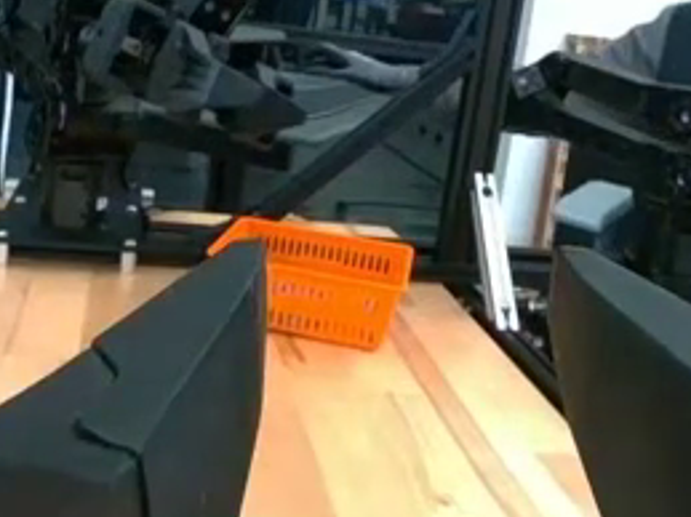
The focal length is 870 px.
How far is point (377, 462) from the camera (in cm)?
48.4
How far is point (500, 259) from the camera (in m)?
0.730
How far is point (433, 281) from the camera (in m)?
0.787
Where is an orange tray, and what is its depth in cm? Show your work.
Position in the image: (334, 275)
Opposite edges: (295, 335), (316, 227)
Apparent size = sqrt((316 - 295)**2 + (335 - 227)**2) = 110 px
Actual size ~ 8.6 cm
Distance = focal length * actual size / apparent size = 870 * 8.6 / 110 = 68.0 cm
